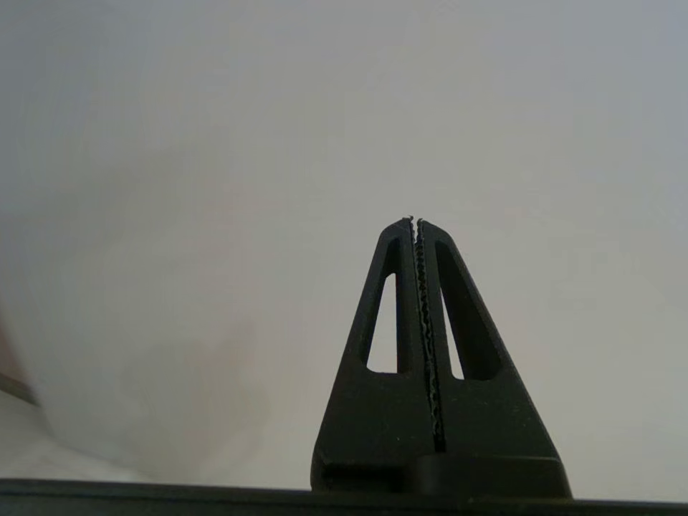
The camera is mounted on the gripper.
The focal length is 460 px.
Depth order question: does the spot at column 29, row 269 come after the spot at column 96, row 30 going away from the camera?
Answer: Yes
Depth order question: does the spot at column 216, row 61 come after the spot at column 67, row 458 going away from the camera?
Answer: No
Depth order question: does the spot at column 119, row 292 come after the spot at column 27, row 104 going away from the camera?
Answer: Yes
